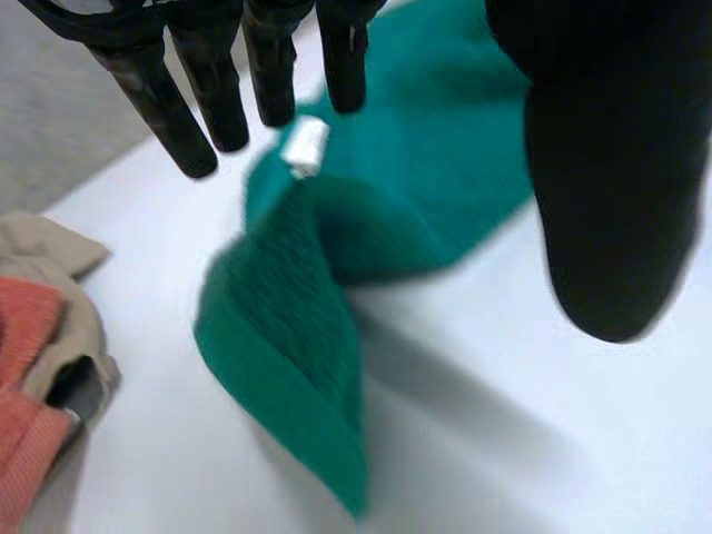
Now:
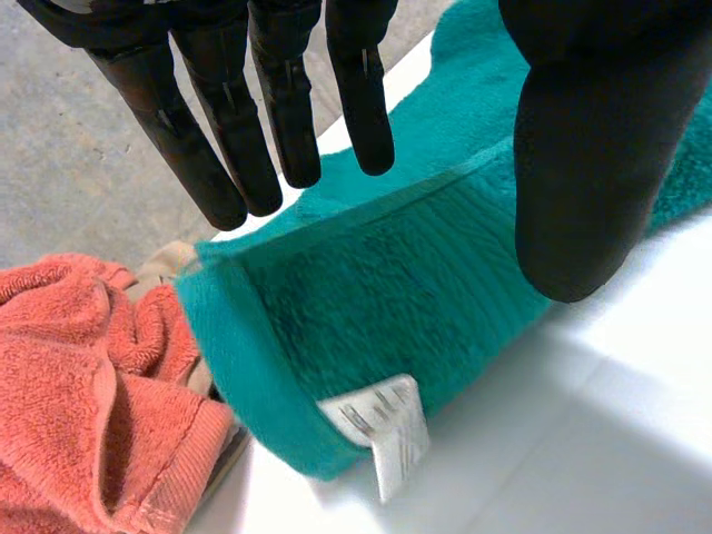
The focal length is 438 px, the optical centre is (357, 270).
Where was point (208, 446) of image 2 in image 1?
[41, 455]
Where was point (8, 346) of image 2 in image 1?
out of view
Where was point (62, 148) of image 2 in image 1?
out of view
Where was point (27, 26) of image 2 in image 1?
out of view
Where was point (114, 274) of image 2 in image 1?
out of view
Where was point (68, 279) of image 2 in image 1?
out of view
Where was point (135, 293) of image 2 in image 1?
out of view
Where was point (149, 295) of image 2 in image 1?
out of view
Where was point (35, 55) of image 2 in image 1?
out of view
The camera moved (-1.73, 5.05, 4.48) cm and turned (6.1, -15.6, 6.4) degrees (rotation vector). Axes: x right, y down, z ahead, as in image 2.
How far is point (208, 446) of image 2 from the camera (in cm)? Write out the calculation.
Same point in image 1: (41, 455)
Lens distortion: small
With the camera's turn undone = (41, 455) rotated by (-6.1, 15.6, -6.4) degrees = (207, 508)
Parallax in y = 508 - 446 = 62 px
Pixels from centre = 508 - 270 = 238 px
Depth = (focal length × move down - pixels from centre × move ahead) / parallax = (438 × 5.05 - 238 × 4.48) / 62 = (2211.9 - 1066.24) / 62 = 1145.66 / 62 = 18.5 cm
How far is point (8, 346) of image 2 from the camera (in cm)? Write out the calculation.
Same point in image 1: out of view, so can't triangulate
Estimated depth ≈ 21.7 cm
